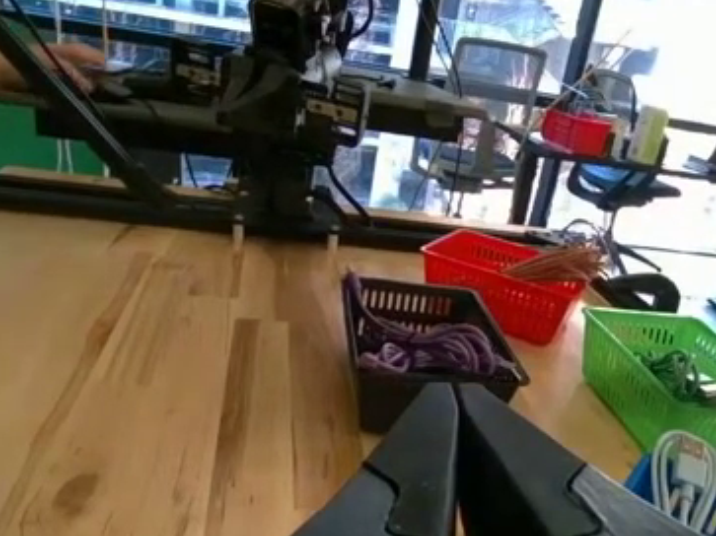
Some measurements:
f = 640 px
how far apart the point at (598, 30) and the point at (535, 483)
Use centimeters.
415.7 cm

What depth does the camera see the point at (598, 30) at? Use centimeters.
371.6 cm

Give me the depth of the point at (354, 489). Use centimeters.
6.7 cm

